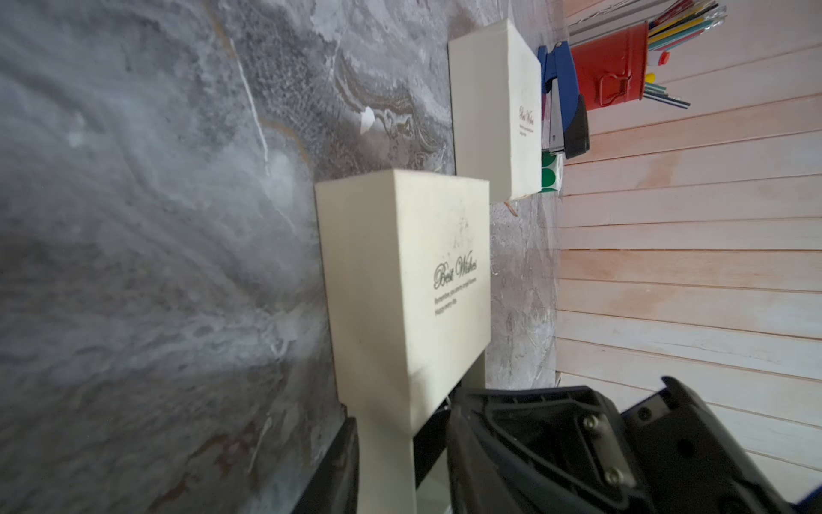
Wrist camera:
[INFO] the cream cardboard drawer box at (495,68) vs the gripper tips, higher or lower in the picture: higher
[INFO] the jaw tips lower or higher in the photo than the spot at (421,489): higher
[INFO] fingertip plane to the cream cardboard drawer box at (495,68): 13 centimetres
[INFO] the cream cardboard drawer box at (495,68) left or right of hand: right
